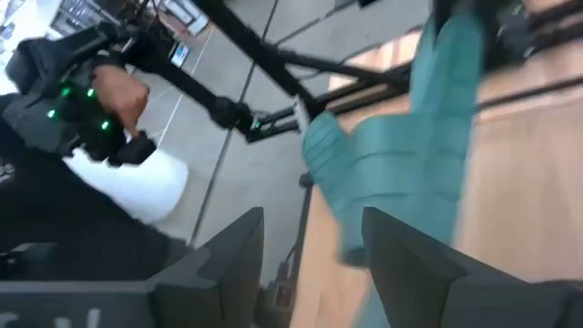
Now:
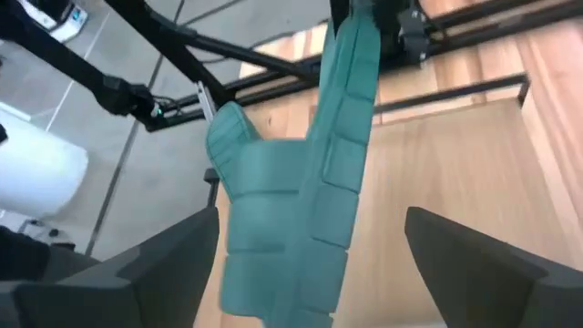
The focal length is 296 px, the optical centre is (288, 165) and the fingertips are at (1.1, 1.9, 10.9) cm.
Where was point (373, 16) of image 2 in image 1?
[475, 14]
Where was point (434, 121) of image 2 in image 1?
[546, 114]
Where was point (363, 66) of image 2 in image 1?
[465, 59]
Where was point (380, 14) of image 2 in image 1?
[481, 12]
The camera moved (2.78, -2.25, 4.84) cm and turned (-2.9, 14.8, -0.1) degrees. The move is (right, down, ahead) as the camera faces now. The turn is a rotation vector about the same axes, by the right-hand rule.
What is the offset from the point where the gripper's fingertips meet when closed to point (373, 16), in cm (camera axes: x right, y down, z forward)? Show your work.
Match in image 1: (475, 14)
Lens distortion: small, but the parallax is too slight for a reliable depth
Depth ≈ 16.7 cm
Right of the camera = (x - centre x) * depth / focal length = (373 - 288) * 16.7 / 296 = 4.8 cm
Down from the camera = (y - centre y) * depth / focal length = (16 - 165) * 16.7 / 296 = -8.4 cm
From the fingertips = (right, down, depth) - fingertips = (4.8, -8.4, 16.7) - (1.1, 1.9, 10.9) = (3.7, -10.3, 5.8) cm
Between the fingers? no
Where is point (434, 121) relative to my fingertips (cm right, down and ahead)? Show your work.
Match in image 1: (546, 114)
Lens distortion: small
Without the rotation = (546, 114) rotated by (2.9, -14.8, 0.1) degrees = (436, 108)
Parallax in y = 108 - 121 = -13 px
Pixels from centre = 108 - 165 = -57 px
Depth = (focal length * move down - pixels from centre * move ahead) / parallax = (296 * (-2.25) - (-57) * 4.84) / (-13) = (-666 - (-275.88)) / (-13) = -390.12 / (-13) = 30.0 cm
Right of the camera ≈ 15.0 cm
Down from the camera ≈ -4.5 cm
From the fingertips = (right, down, depth) - fingertips = (15.0, -4.5, 30.0) - (1.1, 1.9, 10.9) = (13.9, -6.4, 19.1) cm
Between the fingers? no
